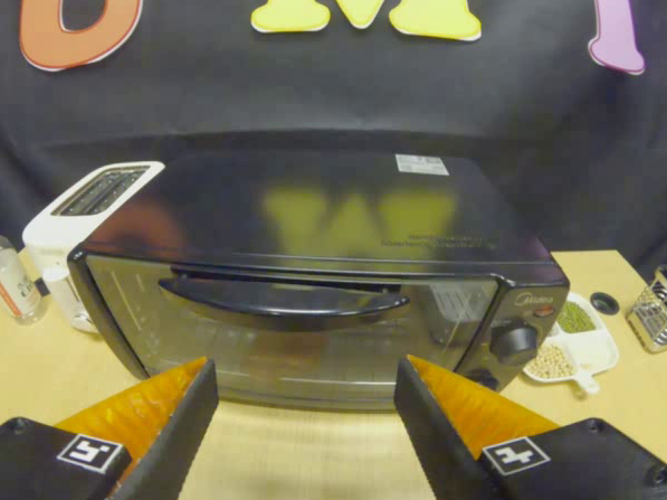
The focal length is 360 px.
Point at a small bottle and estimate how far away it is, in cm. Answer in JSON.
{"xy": [12, 294], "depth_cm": 33.8}
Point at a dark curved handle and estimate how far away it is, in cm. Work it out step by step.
Pixel: (265, 305)
Endpoints: (181, 300), (393, 315)
Apparent span = √((393 − 181)² + (315 − 300)²) = 213 px
True span ≈ 11.5 cm
Depth = focal length × true span ÷ apparent span = 360 × 11.5 ÷ 213 = 19.4 cm
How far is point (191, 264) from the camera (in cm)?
19.6
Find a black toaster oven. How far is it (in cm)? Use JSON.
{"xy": [299, 263], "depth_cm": 19.5}
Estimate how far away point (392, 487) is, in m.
0.212
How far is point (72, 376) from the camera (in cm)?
30.2
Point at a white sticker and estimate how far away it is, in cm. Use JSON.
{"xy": [423, 166], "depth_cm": 34.1}
